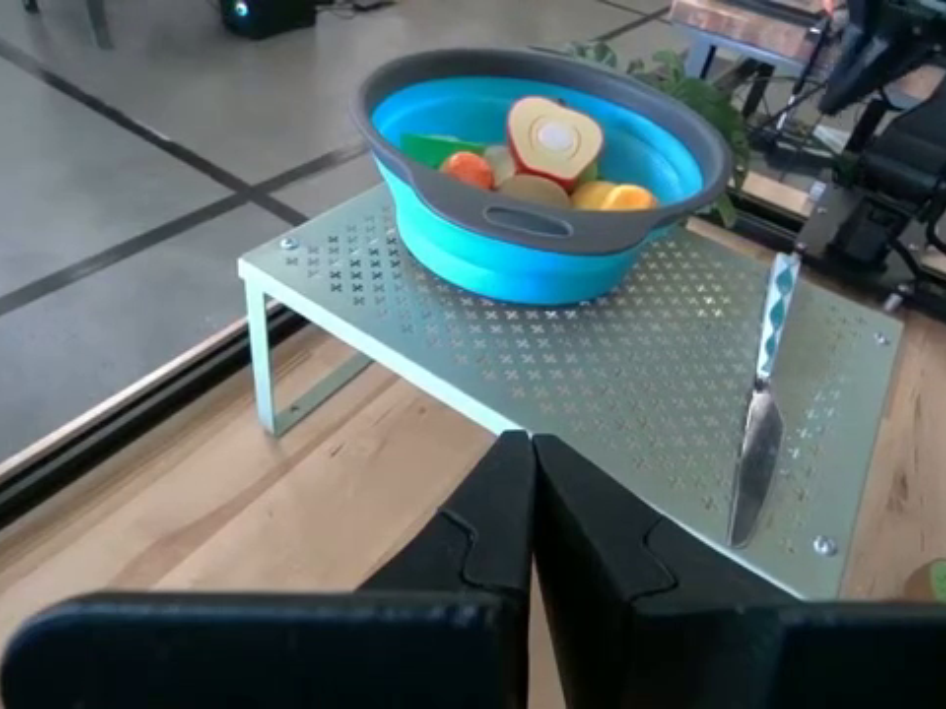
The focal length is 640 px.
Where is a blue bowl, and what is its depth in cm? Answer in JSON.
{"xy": [487, 258], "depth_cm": 30.5}
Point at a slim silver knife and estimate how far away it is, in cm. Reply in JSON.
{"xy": [763, 420], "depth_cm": 30.2}
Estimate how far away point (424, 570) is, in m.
0.06
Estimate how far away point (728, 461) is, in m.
0.28
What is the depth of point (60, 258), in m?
1.84
